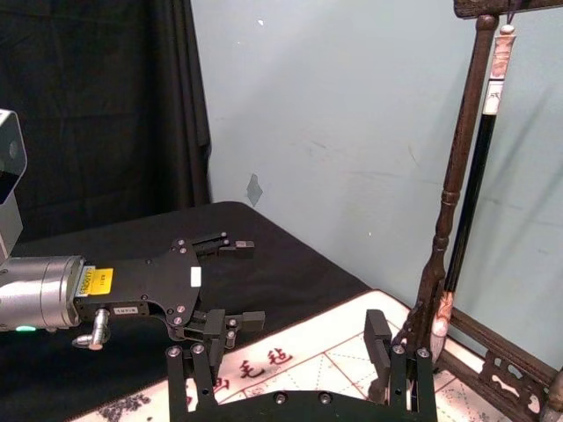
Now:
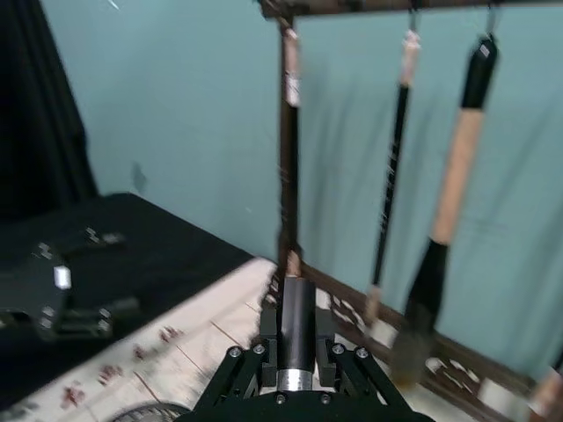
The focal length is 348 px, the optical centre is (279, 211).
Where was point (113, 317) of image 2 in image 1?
[238, 329]
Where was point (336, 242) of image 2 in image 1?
[482, 288]
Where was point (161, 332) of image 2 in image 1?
[271, 354]
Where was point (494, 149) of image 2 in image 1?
out of view
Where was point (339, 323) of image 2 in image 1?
[498, 392]
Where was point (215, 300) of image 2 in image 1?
[329, 329]
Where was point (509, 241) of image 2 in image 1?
out of view
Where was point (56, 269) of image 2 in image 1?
[192, 268]
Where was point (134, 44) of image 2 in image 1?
[273, 60]
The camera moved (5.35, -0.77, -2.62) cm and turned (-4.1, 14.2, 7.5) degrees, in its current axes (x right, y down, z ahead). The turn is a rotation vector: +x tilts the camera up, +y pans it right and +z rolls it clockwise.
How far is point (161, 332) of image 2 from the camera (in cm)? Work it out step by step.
Same point in image 1: (271, 354)
Lens distortion: small
With the camera's turn undone = (271, 354) rotated by (4.1, -14.2, -7.5) degrees = (202, 335)
Shift in x = 202 - 161 = 41 px
Pixels from centre = 202 - 279 = -77 px
Depth = (focal length * move right - pixels from centre * move ahead) / shift = (348 * 5.35 - (-77) * (-2.62)) / 41 = (1861.8 - 201.74) / 41 = 1660.06 / 41 = 40.5 cm
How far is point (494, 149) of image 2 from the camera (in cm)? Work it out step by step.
Same point in image 1: out of view, so can't triangulate
Depth by eye: about 28.2 cm
